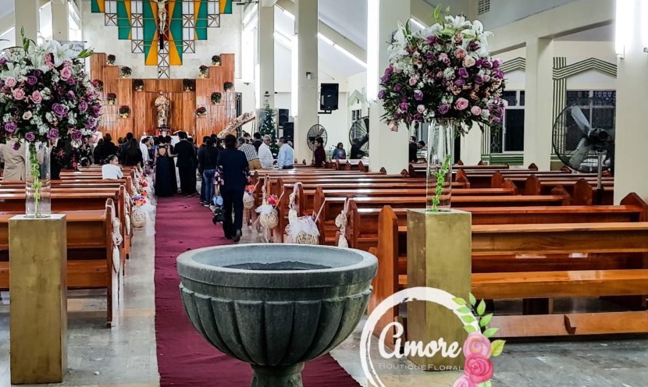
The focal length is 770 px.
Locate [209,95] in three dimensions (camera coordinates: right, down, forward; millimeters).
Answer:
(-3925, -3362, 26484)

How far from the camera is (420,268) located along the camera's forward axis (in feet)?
13.4

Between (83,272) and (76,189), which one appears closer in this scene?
(83,272)

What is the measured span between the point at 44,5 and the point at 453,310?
63.0 feet

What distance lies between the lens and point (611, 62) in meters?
16.2

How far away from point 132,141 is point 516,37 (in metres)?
7.45

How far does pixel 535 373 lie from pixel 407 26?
6.80 feet

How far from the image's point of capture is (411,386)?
3692 mm

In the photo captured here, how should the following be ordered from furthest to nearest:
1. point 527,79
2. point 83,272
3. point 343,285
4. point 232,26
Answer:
1. point 232,26
2. point 527,79
3. point 83,272
4. point 343,285

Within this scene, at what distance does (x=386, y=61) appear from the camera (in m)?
10.1

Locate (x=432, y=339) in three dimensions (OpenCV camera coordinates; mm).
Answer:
(564, 760, 4036)

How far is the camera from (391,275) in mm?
4527

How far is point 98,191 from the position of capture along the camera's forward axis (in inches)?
278

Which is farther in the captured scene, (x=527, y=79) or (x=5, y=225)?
(x=527, y=79)

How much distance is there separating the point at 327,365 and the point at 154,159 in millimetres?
13631

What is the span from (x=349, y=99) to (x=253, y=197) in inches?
555

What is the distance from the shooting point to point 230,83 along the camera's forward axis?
2659cm

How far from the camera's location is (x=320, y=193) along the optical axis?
6.21m

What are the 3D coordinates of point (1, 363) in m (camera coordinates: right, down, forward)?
(-1.71, 0.90, 4.09)

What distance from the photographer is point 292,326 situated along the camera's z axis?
2.51m

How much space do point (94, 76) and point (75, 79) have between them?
22.8m

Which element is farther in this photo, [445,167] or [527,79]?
[527,79]

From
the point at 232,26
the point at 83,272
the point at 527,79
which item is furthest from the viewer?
the point at 232,26
